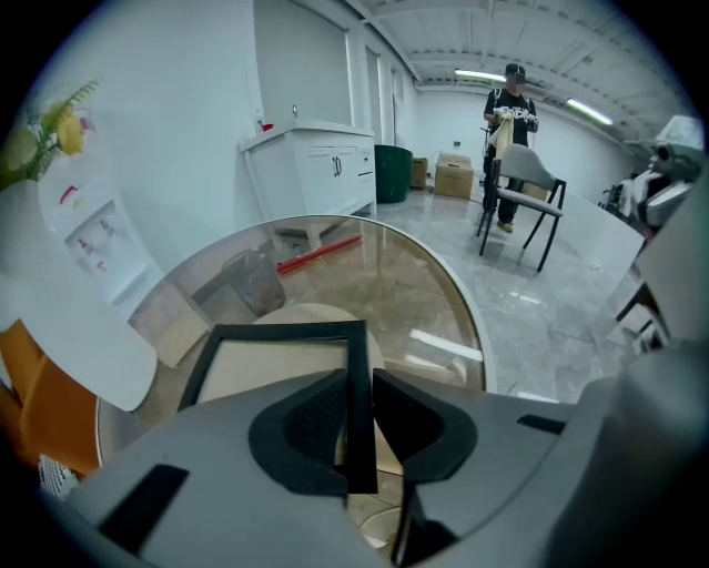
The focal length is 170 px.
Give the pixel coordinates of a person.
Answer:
(507, 112)

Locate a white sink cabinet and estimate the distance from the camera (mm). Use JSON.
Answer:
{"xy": [315, 166], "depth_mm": 822}

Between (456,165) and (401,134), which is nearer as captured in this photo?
(456,165)

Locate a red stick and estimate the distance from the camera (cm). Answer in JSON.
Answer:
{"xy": [318, 252], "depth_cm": 22.4}

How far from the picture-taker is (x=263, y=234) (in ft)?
1.155

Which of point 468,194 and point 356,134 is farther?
point 468,194

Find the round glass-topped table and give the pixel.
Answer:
[444, 290]

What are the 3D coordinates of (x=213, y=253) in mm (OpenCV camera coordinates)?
(-323, -71, 317)

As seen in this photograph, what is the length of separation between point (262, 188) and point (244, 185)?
0.406ft

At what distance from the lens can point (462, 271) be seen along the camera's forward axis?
86.4cm

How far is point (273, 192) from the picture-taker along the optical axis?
92.6 centimetres

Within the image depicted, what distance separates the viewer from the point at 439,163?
216.6 cm

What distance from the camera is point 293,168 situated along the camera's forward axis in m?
0.738

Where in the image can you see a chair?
[522, 188]

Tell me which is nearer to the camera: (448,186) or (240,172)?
(240,172)

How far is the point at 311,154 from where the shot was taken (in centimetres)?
76.2

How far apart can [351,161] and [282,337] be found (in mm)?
1326

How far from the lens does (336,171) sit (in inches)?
38.61

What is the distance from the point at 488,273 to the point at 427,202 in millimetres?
1499

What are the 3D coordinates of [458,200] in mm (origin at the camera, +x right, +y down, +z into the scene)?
(1493, -1213, 2035)

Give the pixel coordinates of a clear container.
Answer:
[254, 282]

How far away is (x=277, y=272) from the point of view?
0.687 feet

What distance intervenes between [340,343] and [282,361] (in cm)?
4.9
